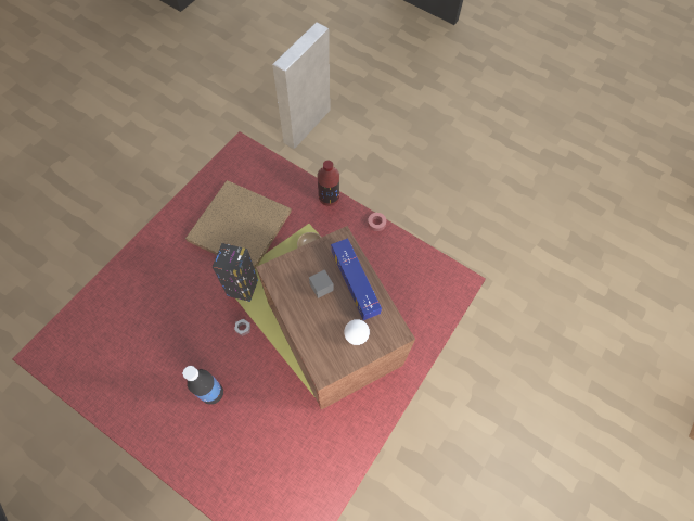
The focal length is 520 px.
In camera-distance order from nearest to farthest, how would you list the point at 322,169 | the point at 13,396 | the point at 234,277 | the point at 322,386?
the point at 322,386 < the point at 234,277 < the point at 322,169 < the point at 13,396

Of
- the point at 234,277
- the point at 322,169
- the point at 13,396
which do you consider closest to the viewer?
the point at 234,277

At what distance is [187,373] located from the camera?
3.834ft

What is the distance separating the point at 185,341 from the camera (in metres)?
1.44

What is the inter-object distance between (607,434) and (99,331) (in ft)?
6.50

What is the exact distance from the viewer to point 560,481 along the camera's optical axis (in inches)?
81.05

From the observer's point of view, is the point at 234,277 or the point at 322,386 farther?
the point at 234,277

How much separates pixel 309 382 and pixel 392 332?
316 mm

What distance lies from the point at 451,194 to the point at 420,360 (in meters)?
1.40

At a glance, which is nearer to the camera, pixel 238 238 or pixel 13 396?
pixel 238 238

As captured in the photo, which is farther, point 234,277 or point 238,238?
point 238,238

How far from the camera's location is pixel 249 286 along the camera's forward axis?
1.44 m

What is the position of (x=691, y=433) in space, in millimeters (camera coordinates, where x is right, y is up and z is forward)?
(1445, -726, 2130)

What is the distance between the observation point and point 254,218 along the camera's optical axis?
1.58 meters

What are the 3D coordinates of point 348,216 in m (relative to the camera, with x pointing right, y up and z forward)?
(0.005, 0.138, 1.618)

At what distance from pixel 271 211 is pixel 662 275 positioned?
6.465 ft

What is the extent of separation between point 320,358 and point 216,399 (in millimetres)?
357

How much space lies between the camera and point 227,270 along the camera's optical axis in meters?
1.31

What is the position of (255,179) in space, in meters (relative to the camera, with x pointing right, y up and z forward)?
(-0.294, 0.260, 1.669)

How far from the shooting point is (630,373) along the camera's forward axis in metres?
2.25

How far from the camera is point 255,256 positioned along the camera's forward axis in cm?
152.8

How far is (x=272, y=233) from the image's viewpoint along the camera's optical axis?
156.2 cm

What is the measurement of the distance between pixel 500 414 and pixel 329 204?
47.75 inches
